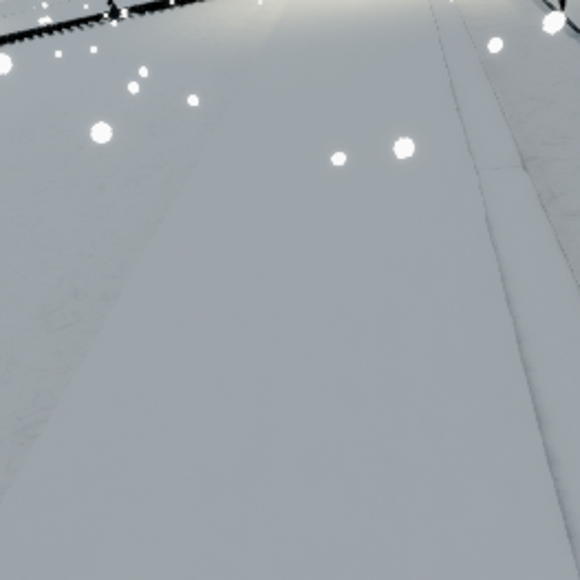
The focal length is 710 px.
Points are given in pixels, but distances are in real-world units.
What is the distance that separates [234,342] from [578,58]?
6077 mm

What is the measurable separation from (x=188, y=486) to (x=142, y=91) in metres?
9.21

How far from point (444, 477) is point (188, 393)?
144 centimetres

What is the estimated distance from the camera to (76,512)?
309cm

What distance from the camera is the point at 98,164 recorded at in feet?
27.4

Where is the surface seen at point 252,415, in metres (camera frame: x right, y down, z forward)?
(-0.20, 0.65, 3.54)

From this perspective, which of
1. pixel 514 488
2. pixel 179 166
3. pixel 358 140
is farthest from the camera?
pixel 179 166

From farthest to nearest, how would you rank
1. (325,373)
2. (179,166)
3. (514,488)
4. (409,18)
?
1. (409,18)
2. (179,166)
3. (325,373)
4. (514,488)

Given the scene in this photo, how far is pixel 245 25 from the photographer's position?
47.4ft

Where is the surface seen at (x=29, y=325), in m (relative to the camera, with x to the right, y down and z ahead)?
(-1.96, 0.27, 5.10)

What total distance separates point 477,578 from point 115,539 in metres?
1.48

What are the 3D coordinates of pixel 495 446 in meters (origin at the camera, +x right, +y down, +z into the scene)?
(0.87, 0.69, 3.12)

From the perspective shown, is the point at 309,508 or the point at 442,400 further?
the point at 442,400

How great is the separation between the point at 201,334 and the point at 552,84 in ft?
17.1

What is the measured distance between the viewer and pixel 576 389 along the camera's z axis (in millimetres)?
3322

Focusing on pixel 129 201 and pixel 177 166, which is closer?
pixel 129 201

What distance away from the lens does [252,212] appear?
5850mm

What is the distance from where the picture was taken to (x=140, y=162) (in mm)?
8110

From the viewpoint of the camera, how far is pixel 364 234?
16.8ft

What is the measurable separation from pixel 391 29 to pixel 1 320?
763cm

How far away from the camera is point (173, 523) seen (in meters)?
2.96

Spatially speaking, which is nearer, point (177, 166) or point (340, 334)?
point (340, 334)

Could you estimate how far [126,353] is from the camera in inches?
167
